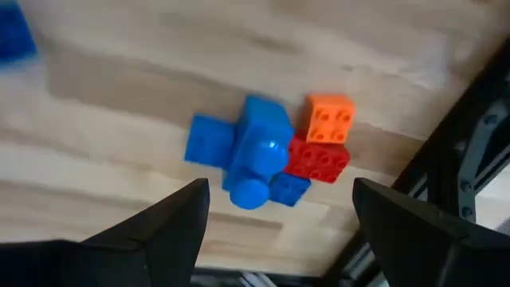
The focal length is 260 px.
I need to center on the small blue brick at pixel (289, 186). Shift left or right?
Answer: Pretty sure it's right.
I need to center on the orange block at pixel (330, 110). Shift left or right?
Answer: Pretty sure it's right.
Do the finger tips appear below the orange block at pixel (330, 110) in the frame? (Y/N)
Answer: Y.
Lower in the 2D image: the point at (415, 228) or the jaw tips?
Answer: The point at (415, 228) is lower in the 2D image.
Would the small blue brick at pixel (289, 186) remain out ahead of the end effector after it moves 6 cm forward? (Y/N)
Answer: Y.
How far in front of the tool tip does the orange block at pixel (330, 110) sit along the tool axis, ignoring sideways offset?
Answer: 0.091 m forward.
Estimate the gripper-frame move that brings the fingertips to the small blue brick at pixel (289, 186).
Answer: The gripper should go 0.015 m right, 0.058 m down and 0.102 m forward.
